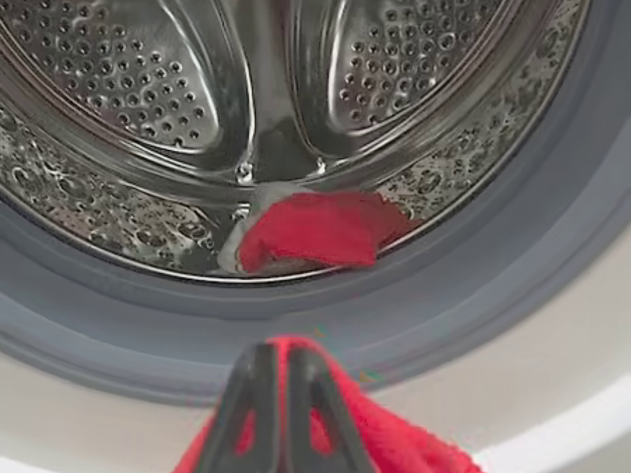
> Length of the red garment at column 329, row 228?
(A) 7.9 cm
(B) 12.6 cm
A
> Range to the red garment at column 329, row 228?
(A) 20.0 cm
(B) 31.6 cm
B
